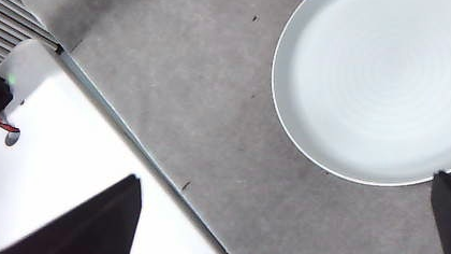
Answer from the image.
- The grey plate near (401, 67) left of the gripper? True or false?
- False
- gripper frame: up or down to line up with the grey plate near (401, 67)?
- Down
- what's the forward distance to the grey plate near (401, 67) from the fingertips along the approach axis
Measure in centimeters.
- 23.7 centimeters
